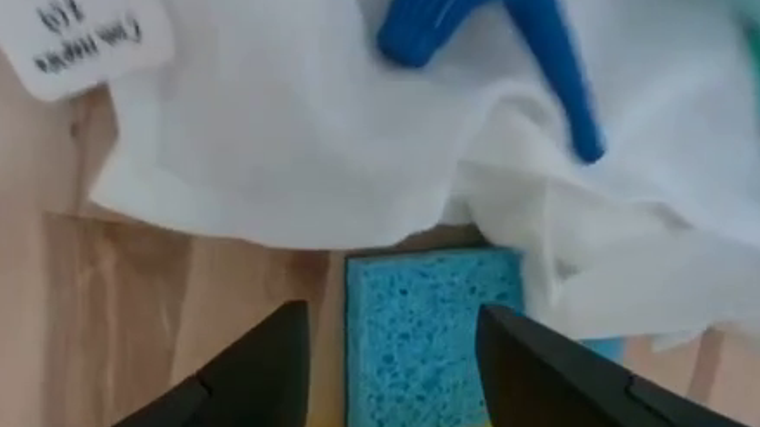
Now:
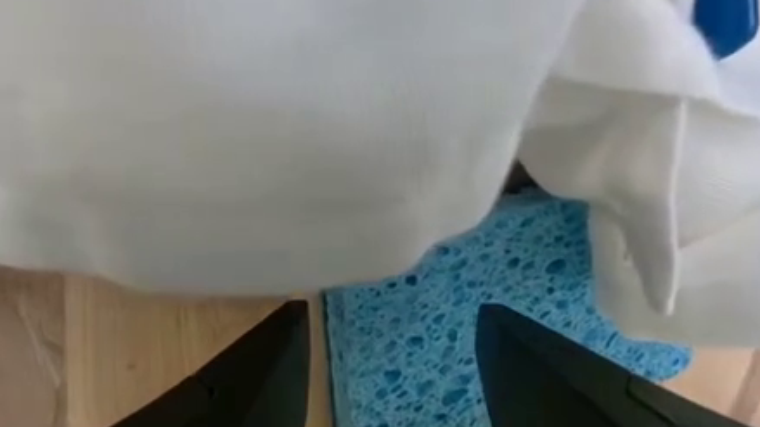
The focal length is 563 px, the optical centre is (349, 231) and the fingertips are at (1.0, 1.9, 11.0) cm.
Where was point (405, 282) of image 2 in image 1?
[399, 293]
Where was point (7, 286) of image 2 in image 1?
[154, 269]
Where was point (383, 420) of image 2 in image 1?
[380, 393]
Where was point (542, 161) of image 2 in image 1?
[487, 222]
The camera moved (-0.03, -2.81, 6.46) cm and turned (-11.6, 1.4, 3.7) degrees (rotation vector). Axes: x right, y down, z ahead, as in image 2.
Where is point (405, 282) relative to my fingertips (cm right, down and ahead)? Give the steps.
In image 1: (399, 293)
Lens distortion: small
With the camera's turn undone = (399, 293) rotated by (11.6, -1.4, -3.7) degrees = (385, 176)
Shift in y = 176 - 282 = -106 px
Pixels from centre = 176 - 231 = -55 px
Depth = (focal length · move down - pixels from centre · move ahead) / shift = (563 · (-2.81) - (-55) · 6.46) / (-106) = (-1582.03 - (-355.3)) / (-106) = -1226.73 / (-106) = 11.6 cm
Right of the camera = (x - centre x) · depth / focal length = (405 - 349) · 11.6 / 563 = 1.2 cm
Down from the camera = (y - centre y) · depth / focal length = (282 - 231) · 11.6 / 563 = 1.1 cm
Offset = (right, down, depth) - fingertips = (1.2, 1.1, 11.6) - (1.0, 1.9, 11.0) = (0.2, -0.8, 0.6) cm
Is that point where the fingertips would close? maybe
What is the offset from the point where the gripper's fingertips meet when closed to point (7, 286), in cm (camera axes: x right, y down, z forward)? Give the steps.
In image 1: (154, 269)
Lens distortion: small
With the camera's turn undone = (154, 269) rotated by (11.6, -1.4, -3.7) degrees = (137, 168)
Shift in x = 137 - 7 = 130 px
Pixels from centre = 137 - 349 = -212 px
Depth = (focal length · move right - pixels from centre · move ahead) / shift = (563 · (-0.03) - (-212) · 6.46) / 130 = (-16.89 - (-1369.52)) / 130 = 1352.63 / 130 = 10.4 cm
Right of the camera = (x - centre x) · depth / focal length = (7 - 349) · 10.4 / 563 = -6.3 cm
Down from the camera = (y - centre y) · depth / focal length = (286 - 231) · 10.4 / 563 = 1.0 cm
Offset = (right, down, depth) - fingertips = (-6.3, 1.0, 10.4) - (1.0, 1.9, 11.0) = (-7.3, -0.9, -0.6) cm
Is that point where the fingertips would close? no
